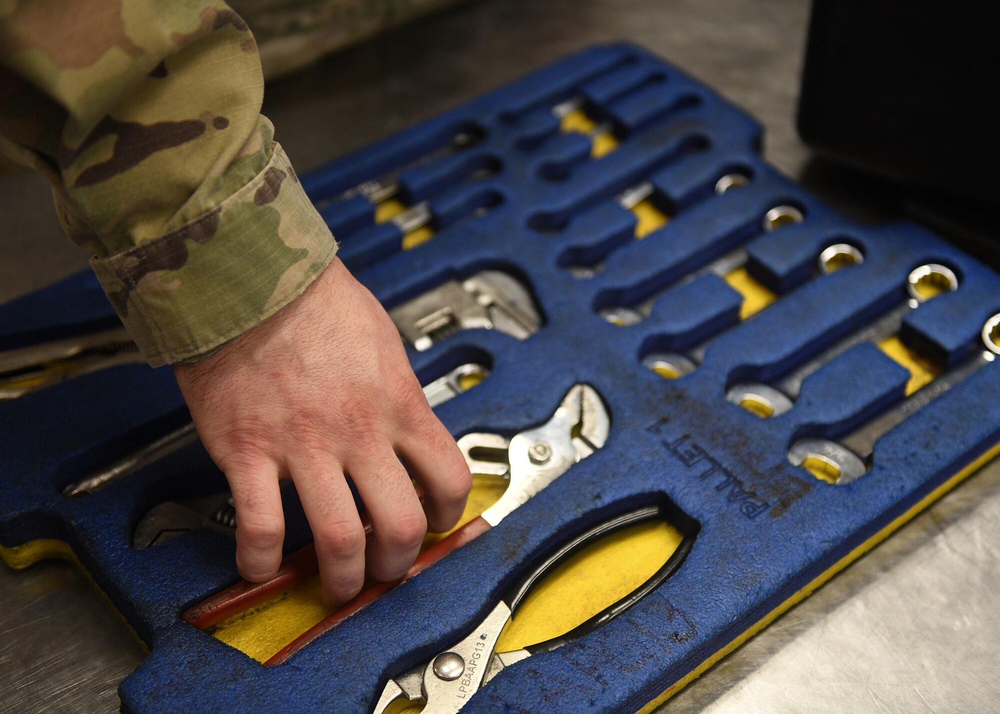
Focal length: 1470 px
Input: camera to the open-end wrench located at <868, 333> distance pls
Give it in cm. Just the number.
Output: 78.4
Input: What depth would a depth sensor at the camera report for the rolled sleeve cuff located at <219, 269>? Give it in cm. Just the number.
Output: 60.5
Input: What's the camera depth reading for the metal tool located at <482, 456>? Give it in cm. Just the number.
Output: 72.1
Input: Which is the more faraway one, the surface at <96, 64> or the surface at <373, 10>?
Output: surface at <373, 10>
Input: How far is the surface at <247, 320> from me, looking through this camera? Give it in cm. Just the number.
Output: 61.1
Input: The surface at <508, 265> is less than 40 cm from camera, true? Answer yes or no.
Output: no
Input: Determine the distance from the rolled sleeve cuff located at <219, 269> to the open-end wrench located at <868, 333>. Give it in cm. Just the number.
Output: 36.0
